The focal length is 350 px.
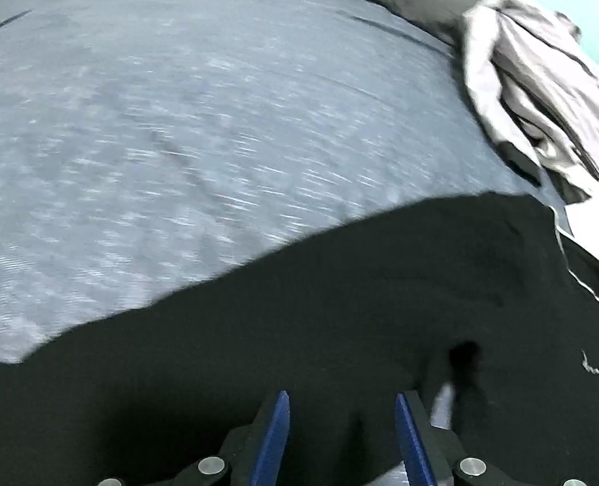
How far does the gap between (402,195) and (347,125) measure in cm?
8.0

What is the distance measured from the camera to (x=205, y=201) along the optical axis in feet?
0.637

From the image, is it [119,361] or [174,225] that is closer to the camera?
[119,361]

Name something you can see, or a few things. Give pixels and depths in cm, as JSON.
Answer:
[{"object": "grey-blue bed cover", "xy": [166, 113], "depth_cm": 22.4}, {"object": "small pucker", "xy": [463, 354], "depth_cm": 18.9}, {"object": "black sweatshirt", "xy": [397, 303], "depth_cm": 18.6}]

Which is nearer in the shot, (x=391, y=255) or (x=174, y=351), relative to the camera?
(x=174, y=351)

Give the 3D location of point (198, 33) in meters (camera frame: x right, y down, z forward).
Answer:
(-0.108, -0.218, 0.305)

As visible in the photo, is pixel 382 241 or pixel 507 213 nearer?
pixel 382 241

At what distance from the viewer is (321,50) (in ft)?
1.194

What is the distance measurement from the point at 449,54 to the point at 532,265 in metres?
0.493

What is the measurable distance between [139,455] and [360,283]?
0.460 feet

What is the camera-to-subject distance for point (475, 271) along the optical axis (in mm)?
227

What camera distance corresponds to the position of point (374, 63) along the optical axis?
0.392m

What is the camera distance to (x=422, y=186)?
0.915 feet

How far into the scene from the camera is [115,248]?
0.160 m

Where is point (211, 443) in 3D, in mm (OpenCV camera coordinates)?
(-39, 80, 125)

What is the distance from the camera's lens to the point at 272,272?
0.591 feet

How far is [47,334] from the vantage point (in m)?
0.125

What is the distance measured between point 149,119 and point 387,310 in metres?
0.197
